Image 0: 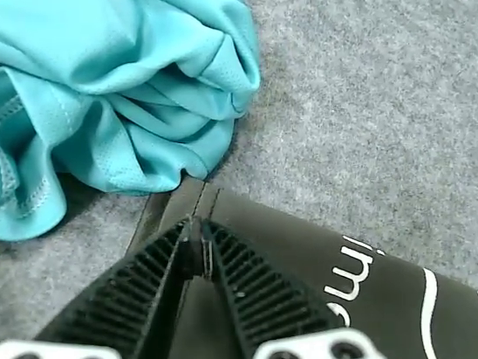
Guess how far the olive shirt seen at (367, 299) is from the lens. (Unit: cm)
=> 14.9 cm
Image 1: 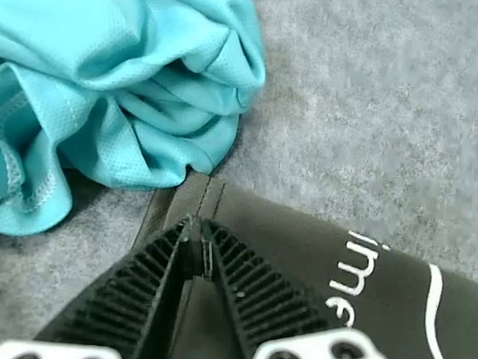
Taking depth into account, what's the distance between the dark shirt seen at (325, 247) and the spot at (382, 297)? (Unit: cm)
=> 2.7 cm
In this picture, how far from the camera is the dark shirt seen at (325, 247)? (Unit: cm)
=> 15.0 cm
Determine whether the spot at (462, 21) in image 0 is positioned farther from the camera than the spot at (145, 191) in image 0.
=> Yes
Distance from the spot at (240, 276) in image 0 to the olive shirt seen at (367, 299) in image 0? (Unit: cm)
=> 6.7 cm
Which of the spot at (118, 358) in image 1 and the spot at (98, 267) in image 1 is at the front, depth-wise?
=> The spot at (118, 358) in image 1
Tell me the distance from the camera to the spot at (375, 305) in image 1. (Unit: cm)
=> 14.9 cm
